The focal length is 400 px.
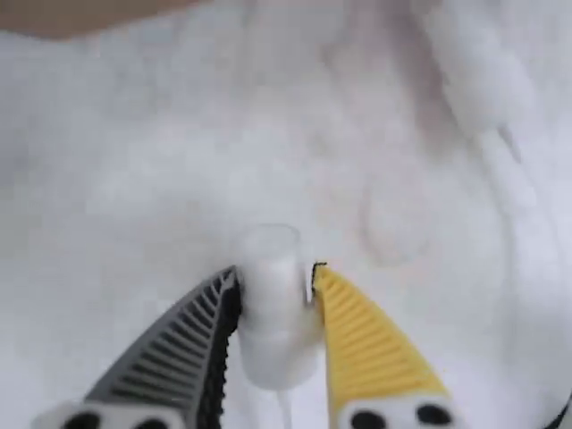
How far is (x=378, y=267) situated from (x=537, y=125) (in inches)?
3.01

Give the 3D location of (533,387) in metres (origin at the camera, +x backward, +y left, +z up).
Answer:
(-0.172, -0.105, -0.073)

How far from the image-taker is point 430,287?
0.531 ft

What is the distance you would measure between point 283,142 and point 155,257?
0.06m

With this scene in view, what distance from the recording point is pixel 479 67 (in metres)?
0.14

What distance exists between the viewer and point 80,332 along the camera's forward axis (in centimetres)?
15.1

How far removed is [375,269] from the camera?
158mm

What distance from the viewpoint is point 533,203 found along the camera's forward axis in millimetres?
154

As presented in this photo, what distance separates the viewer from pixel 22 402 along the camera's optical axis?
0.16 meters

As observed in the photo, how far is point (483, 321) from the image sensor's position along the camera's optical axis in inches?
6.58

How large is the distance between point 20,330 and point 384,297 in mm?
139

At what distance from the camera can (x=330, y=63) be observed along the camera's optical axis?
13.5 cm

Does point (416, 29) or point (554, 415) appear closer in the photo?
point (416, 29)

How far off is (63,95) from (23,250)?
0.06m

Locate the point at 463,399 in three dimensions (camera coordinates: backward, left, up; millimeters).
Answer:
(-172, -75, -78)

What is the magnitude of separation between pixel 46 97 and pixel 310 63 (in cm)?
8.5

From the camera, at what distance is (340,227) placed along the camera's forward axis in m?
0.15

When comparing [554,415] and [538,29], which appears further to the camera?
[554,415]

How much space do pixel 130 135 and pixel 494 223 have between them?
0.14 meters

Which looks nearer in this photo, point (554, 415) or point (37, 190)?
point (37, 190)

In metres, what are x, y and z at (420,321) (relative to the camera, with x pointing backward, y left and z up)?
(-0.165, -0.054, -0.043)
